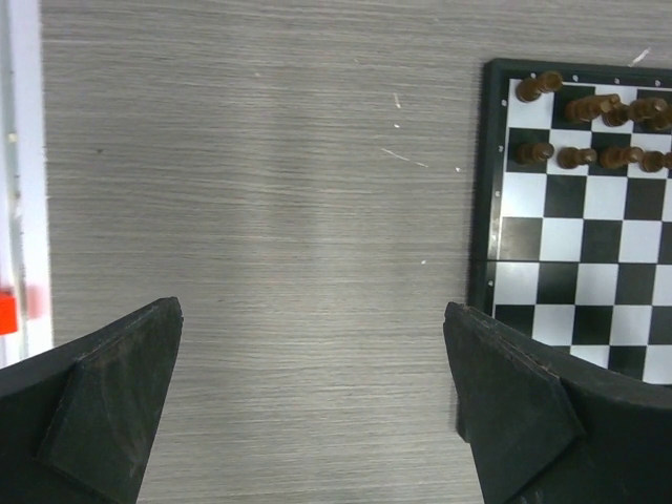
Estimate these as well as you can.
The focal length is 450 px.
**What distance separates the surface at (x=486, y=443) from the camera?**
4.5 in.

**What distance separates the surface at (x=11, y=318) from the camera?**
12.2 in.

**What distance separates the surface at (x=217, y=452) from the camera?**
13.5 in.

